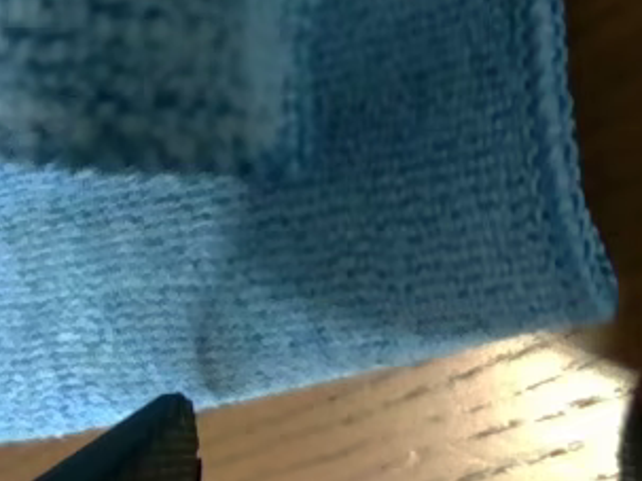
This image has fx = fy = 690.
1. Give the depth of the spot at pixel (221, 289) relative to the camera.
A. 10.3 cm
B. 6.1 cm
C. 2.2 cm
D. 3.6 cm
A. 10.3 cm
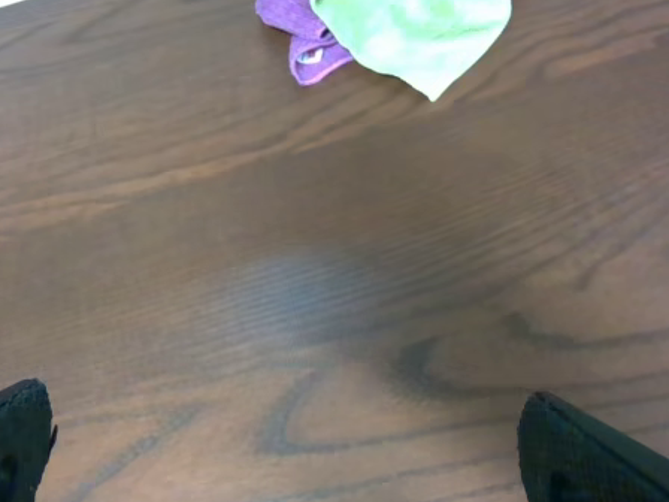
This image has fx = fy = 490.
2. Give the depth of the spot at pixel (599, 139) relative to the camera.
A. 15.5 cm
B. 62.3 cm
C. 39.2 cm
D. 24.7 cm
C. 39.2 cm
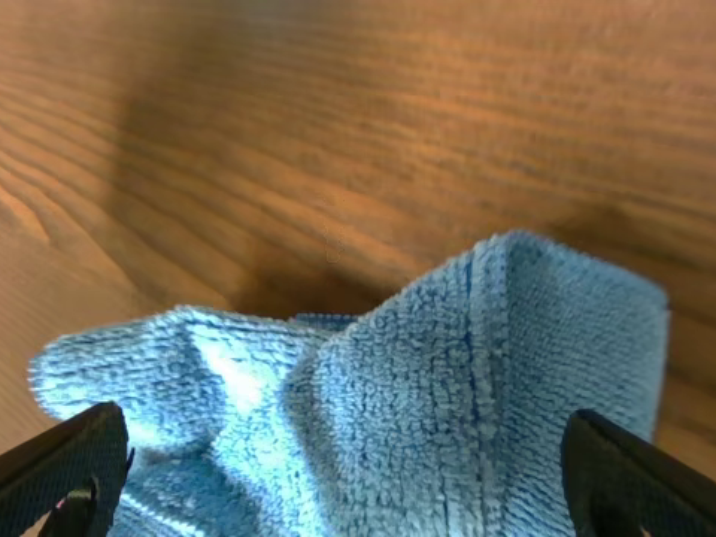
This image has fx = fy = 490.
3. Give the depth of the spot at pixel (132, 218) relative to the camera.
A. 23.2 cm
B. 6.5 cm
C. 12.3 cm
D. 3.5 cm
A. 23.2 cm
